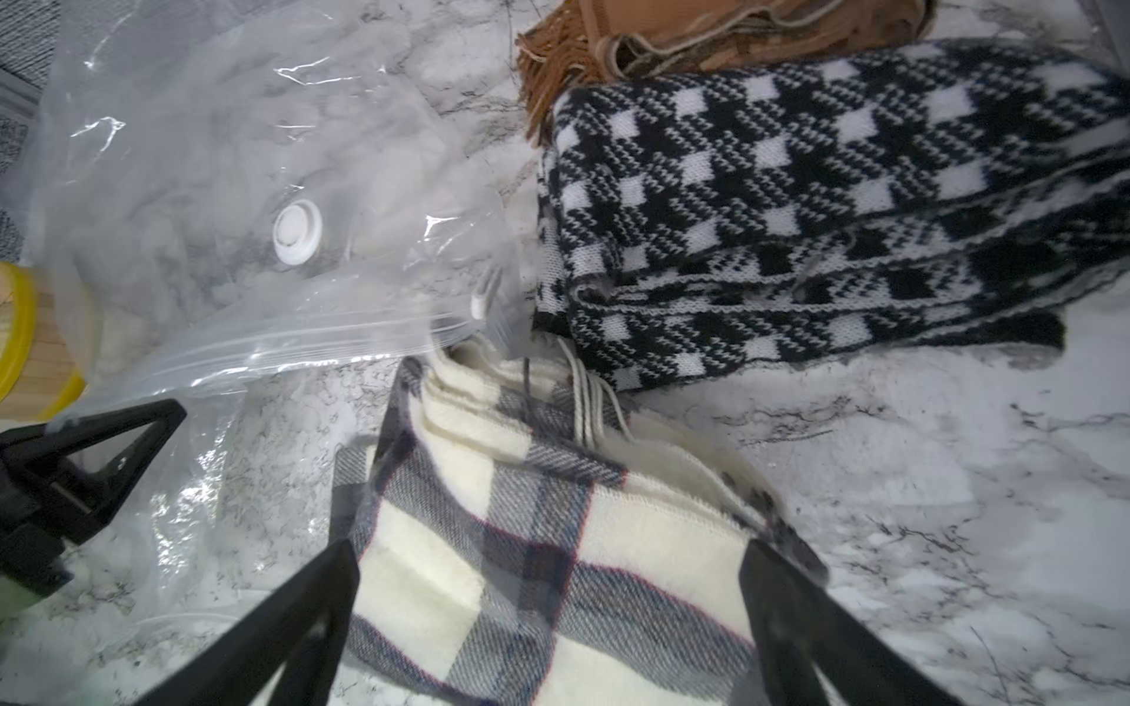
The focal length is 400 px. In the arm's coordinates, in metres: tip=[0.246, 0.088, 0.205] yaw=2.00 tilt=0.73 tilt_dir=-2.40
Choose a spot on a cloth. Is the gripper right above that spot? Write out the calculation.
Cloth: at (802, 212)
Where the gripper would land: (612, 509)
Offset right in the picture ≈ 0.104 m
Offset up in the picture ≈ 0.146 m
Picture right, in the arm's axes = (cos(yaw), sin(yaw)) = (cos(2.00), sin(2.00)) = (-0.416, 0.909)
Picture up, in the arm's axes = (-sin(yaw), cos(yaw)) = (-0.909, -0.416)
Move = offset right × picture right + offset up × picture up = 0.104 × (-0.416, 0.909) + 0.146 × (-0.909, -0.416) = (-0.176, 0.034) m
New position = tip + move = (0.246, 0.088) + (-0.176, 0.034) = (0.070, 0.122) m
Length of the move = √((-0.176)² + 0.034²) = 0.179 m
Lined up (within 0.02 m)? 0.179 ≥ 0.02, so no
